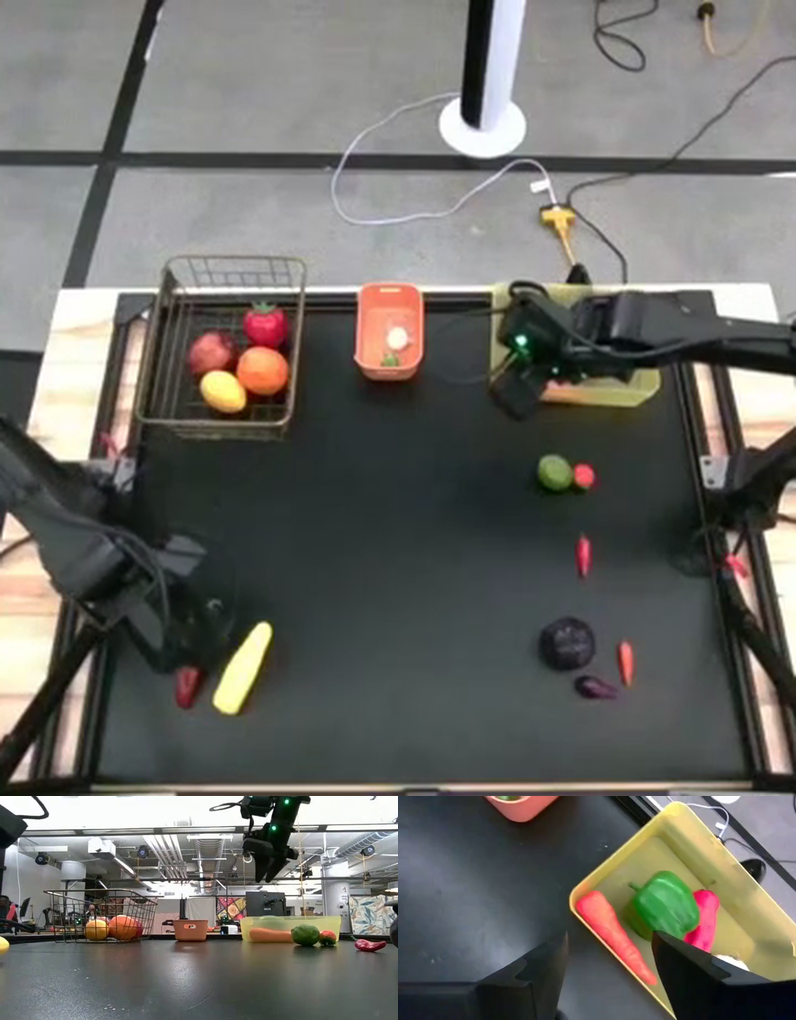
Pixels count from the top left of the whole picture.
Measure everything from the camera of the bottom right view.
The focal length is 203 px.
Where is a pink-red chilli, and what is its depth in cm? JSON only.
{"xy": [704, 924], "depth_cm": 25.5}
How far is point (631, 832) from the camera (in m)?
0.295
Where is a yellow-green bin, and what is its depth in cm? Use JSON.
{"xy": [681, 815], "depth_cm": 24.5}
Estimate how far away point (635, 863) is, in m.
0.287
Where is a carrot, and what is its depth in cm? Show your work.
Location: (613, 933)
Opposite edges: (583, 895), (656, 982)
Size in the image = √((656 − 583)² + (982 − 895)²) = 114 px
True size ≈ 13.5 cm
Distance from the camera = focal length × true size ÷ size in the image = 203 × 13.5 ÷ 114 = 24.0 cm
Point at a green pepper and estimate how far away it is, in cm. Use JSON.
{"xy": [665, 908], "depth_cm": 21.3}
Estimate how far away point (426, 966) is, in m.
0.229
